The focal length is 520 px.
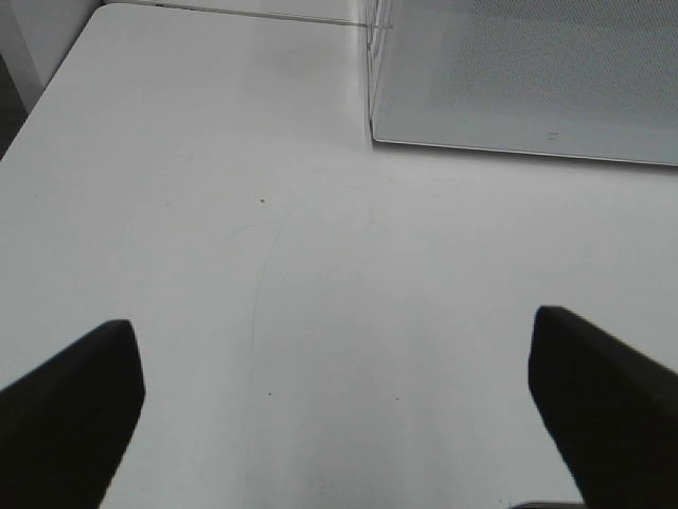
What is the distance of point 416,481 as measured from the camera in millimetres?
335

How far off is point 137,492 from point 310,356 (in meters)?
0.138

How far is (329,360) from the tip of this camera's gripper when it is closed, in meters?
0.274

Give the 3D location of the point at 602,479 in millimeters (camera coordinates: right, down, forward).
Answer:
(48, 45, 95)

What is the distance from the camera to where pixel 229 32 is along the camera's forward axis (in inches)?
27.55

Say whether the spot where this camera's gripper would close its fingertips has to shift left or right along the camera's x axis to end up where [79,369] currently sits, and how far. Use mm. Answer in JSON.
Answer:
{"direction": "left", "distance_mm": 46}

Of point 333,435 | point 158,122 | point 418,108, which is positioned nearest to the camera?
point 333,435

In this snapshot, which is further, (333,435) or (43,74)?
(43,74)

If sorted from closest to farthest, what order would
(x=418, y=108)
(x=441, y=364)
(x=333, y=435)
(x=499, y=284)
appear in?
(x=333, y=435)
(x=441, y=364)
(x=499, y=284)
(x=418, y=108)

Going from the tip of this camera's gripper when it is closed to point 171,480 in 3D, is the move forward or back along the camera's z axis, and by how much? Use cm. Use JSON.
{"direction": "forward", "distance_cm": 20.3}

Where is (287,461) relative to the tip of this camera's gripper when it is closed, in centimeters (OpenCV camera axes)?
(-3.2, 11.5, 21.6)

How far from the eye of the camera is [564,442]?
0.109m

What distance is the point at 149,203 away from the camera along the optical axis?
480 mm

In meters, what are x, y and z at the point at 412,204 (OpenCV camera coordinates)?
(0.073, -0.026, 0.504)

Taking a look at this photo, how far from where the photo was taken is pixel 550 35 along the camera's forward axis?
1.436ft

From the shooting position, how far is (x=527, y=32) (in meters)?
0.437

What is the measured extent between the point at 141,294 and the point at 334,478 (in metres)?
0.202

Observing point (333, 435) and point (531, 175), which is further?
point (531, 175)

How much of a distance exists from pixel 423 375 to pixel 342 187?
8.09 inches

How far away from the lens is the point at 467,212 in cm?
50.1

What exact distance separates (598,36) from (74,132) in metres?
0.498

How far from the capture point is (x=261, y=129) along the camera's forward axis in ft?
1.854

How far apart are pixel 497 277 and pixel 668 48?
0.239 metres

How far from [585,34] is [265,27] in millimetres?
428

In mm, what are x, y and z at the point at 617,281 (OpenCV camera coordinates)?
(242, 43, 457)

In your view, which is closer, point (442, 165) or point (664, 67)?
point (664, 67)

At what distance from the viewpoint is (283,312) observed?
411mm
